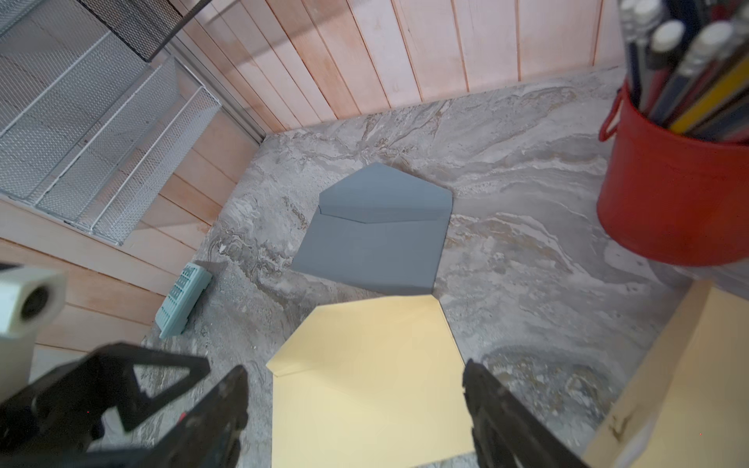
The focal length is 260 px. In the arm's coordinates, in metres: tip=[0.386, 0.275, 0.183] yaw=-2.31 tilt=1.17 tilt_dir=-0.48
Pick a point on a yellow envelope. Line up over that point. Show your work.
Yellow envelope: at (368, 367)
Spot straight below the gripper: (467, 413)
Offset right in the image ≈ -0.092 m
Offset up in the image ≈ 0.040 m
Image right, in the arm's axes = (cos(yaw), sin(yaw)) = (cos(-2.31), sin(-2.31)) = (-0.674, -0.739)
Image up, in the arm's axes = (-sin(yaw), cos(yaw)) = (0.739, -0.674)
Move = offset right * image right + offset up * image up = -0.092 * (-0.674, -0.739) + 0.040 * (0.739, -0.674) = (0.092, 0.041) m
New position = tip + move = (0.386, 0.275) + (0.092, 0.041) = (0.478, 0.316) m
Distance to move = sqrt(0.092^2 + 0.041^2) = 0.101 m
Lined up before the move (within 0.02 m)? 0.101 >= 0.02, so no
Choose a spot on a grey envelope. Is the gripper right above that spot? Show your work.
Grey envelope: at (373, 241)
Spot straight below the gripper: (467, 413)
Offset right in the image ≈ -0.081 m
Offset up in the image ≈ 0.184 m
Image right, in the arm's axes = (cos(yaw), sin(yaw)) = (cos(-2.31), sin(-2.31)) = (-0.674, -0.739)
Image up, in the arm's axes = (-sin(yaw), cos(yaw)) = (0.739, -0.674)
Move = offset right * image right + offset up * image up = -0.081 * (-0.674, -0.739) + 0.184 * (0.739, -0.674) = (0.191, -0.064) m
New position = tip + move = (0.386, 0.275) + (0.191, -0.064) = (0.577, 0.211) m
Distance to move = sqrt(0.191^2 + (-0.064)^2) = 0.201 m
Lined up (within 0.02 m)? 0.201 >= 0.02, so no
